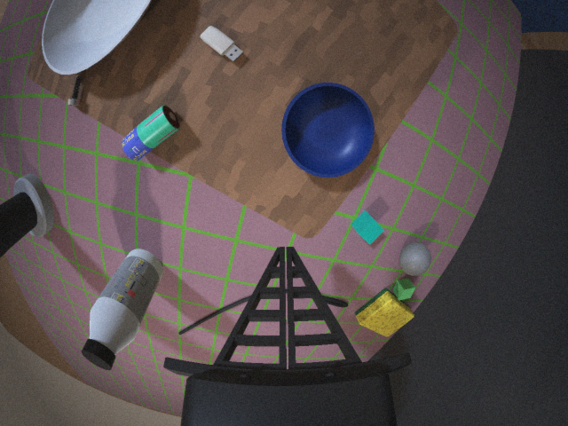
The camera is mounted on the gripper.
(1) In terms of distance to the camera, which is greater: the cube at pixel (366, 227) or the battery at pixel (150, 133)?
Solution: The cube is the farther one.
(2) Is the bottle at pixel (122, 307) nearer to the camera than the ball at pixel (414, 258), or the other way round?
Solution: It looks like the bottle is nearer.
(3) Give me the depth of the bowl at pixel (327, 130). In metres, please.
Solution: Depth: 0.19 m.
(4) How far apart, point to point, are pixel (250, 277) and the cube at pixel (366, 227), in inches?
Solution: 6 in
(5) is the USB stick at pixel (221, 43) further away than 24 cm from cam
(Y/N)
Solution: N
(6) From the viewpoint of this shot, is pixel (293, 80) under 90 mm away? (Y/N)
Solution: N
